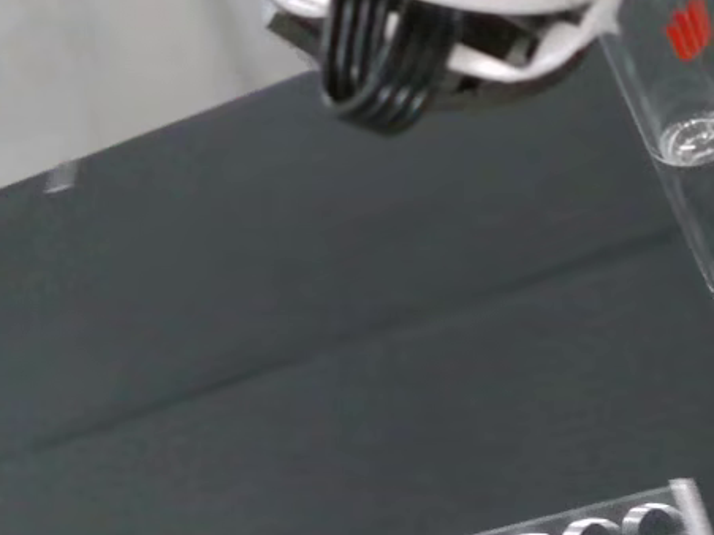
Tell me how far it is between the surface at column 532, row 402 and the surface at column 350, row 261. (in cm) It comes to 17.9 centimetres.
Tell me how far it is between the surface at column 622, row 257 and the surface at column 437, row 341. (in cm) It comes to 11.6 centimetres.
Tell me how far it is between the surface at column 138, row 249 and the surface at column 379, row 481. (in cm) It comes to 31.4 centimetres.
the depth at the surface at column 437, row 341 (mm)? Estimated at 554 millimetres.
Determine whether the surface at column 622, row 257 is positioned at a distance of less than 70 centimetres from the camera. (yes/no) yes
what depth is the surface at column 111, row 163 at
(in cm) The surface at column 111, row 163 sits about 83.4 centimetres away.
